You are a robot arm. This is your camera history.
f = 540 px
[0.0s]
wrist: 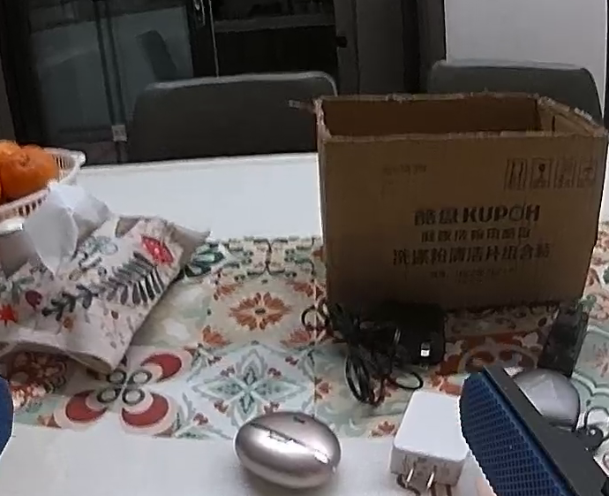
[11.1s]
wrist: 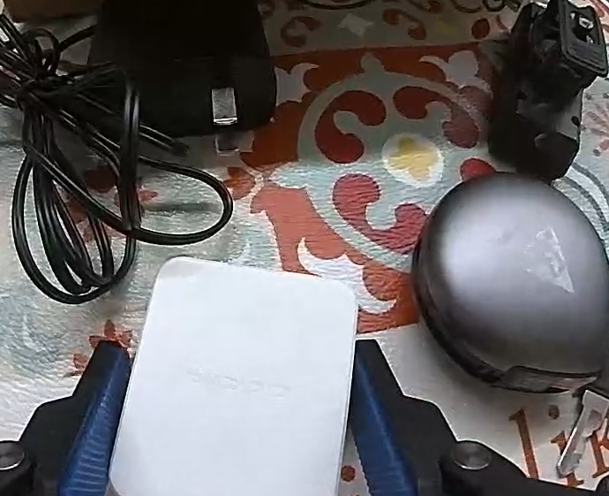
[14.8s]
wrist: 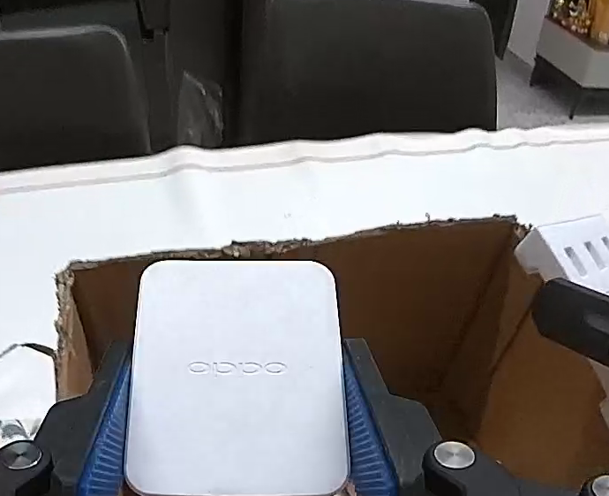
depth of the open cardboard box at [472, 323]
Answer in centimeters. 32.4 centimetres
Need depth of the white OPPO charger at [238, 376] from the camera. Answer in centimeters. 10.5 centimetres
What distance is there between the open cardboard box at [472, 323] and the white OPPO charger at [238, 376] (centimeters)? 24.9 centimetres
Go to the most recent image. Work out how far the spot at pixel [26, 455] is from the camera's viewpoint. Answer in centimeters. 7.2 centimetres
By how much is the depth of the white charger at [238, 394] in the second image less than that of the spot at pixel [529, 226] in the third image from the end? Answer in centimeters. 29.8 centimetres
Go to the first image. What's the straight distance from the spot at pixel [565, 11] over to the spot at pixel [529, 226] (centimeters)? 146.6 centimetres
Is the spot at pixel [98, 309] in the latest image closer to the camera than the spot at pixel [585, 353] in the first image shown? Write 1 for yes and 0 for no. 1
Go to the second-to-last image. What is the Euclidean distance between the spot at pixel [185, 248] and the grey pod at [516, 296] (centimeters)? 8.4 centimetres
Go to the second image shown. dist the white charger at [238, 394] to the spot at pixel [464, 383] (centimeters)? 6.0 centimetres
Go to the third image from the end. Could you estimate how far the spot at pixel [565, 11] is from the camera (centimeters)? 148.4 centimetres
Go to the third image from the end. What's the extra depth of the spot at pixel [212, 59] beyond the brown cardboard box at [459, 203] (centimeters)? 125.9 centimetres
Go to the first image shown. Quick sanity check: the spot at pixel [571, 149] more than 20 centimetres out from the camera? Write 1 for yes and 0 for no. 1
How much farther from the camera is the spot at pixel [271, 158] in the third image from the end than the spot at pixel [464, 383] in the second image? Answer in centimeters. 71.0 centimetres
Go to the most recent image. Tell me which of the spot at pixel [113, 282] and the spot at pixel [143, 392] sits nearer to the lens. The spot at pixel [143, 392]
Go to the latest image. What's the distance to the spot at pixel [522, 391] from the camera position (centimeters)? 28.6 centimetres
